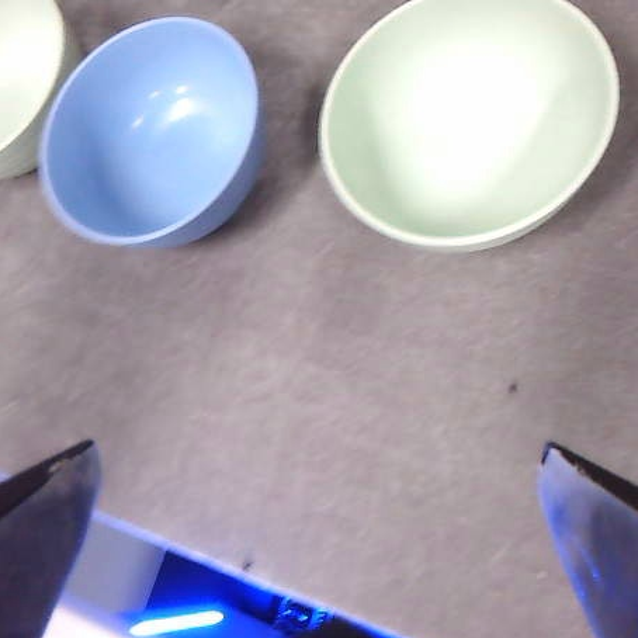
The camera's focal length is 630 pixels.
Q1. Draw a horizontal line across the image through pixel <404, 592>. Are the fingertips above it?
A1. yes

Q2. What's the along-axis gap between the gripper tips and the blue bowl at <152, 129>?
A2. 31.6 centimetres

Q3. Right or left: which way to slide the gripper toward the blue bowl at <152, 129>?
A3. left

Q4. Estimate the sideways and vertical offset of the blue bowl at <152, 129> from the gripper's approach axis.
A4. left by 10.9 centimetres; up by 4.8 centimetres

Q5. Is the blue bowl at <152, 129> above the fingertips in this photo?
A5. yes

